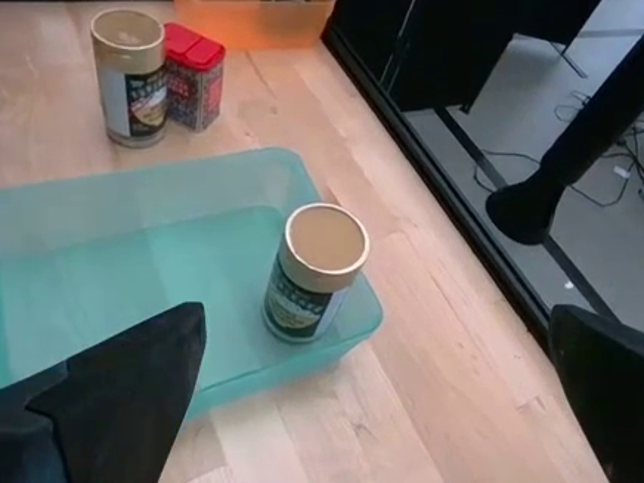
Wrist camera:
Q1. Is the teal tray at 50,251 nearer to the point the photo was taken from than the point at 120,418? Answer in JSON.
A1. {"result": false}

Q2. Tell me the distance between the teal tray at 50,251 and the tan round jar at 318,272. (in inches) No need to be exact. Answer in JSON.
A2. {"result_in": 9}

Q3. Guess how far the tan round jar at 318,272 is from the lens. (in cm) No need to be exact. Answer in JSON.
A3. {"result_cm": 30}

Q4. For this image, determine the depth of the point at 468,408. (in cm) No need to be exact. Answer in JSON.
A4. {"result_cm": 39}

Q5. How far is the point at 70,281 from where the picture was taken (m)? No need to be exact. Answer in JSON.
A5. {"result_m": 0.37}

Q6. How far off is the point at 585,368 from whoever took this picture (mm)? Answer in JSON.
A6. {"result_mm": 91}

